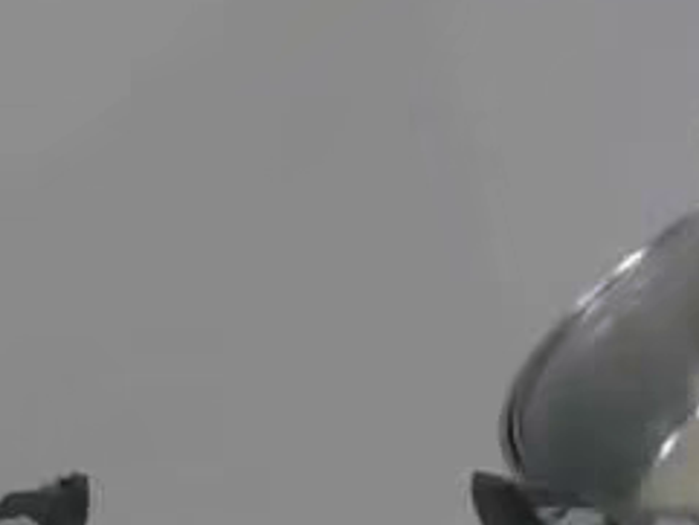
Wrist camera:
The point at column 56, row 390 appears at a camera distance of 621mm.
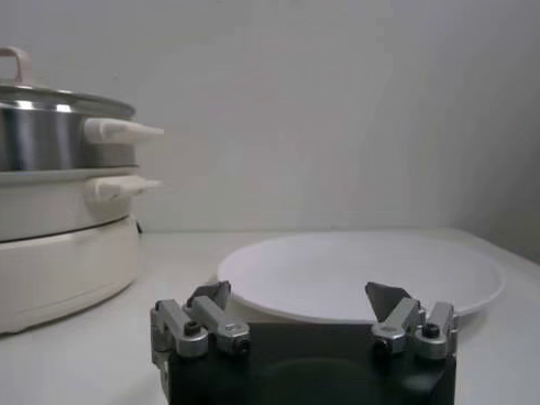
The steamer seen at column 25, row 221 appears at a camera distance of 326mm.
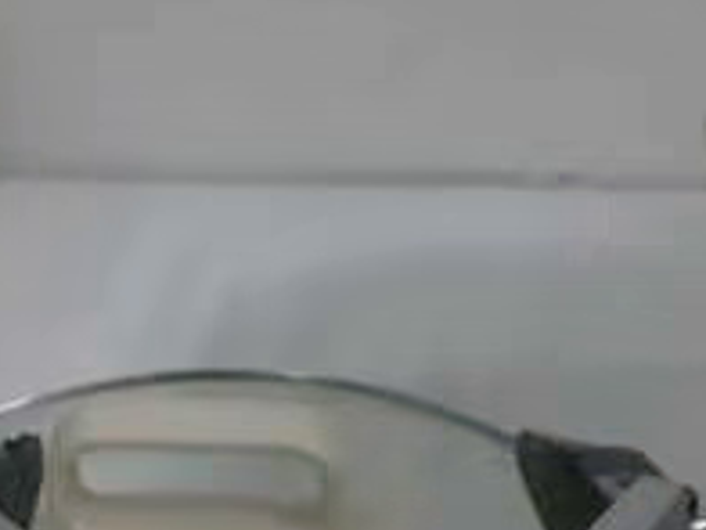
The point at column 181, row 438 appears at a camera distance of 330mm.
